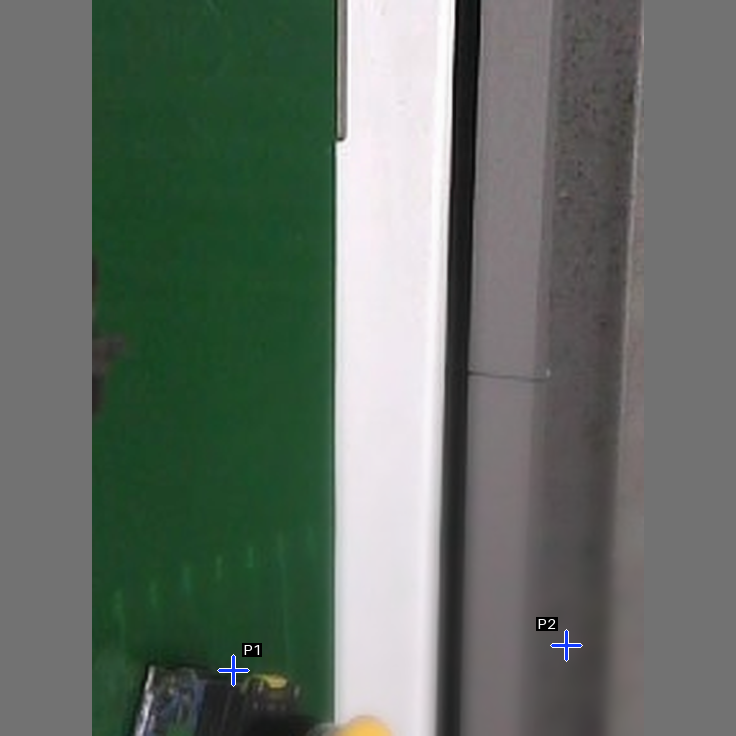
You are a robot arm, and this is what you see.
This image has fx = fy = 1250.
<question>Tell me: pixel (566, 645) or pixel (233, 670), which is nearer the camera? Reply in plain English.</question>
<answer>Going with pixel (233, 670).</answer>
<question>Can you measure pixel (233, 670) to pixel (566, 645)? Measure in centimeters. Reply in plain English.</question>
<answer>Looks like 24.1 centimeters.</answer>
